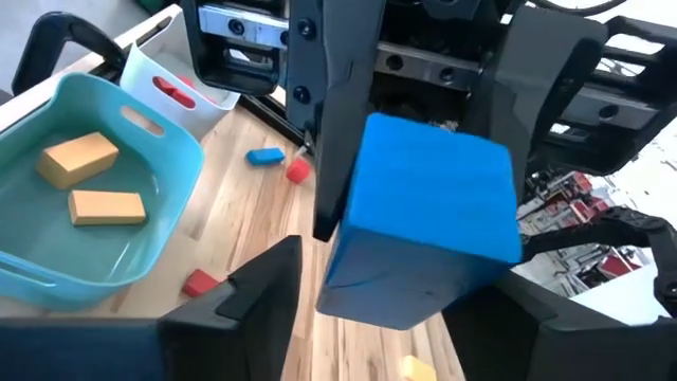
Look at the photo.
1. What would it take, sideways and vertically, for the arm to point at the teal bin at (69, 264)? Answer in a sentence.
The in-plane displacement between the gripper axis and the teal bin at (69, 264) amounts to 24.7 cm left and 10.2 cm down.
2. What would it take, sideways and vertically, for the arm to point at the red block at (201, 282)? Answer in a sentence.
The in-plane displacement between the gripper axis and the red block at (201, 282) amounts to 15.8 cm left and 15.5 cm down.
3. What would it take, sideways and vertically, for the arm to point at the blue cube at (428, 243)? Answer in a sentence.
The in-plane displacement between the gripper axis and the blue cube at (428, 243) amounts to 0.7 cm right and 2.4 cm up.
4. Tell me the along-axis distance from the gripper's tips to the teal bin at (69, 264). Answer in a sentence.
Measured along the approach axis, the fingertips are short of the teal bin at (69, 264) by 15.9 cm.
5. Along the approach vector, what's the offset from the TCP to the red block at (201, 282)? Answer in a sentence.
Measured along the approach axis, the fingertips are short of the red block at (201, 282) by 20.9 cm.
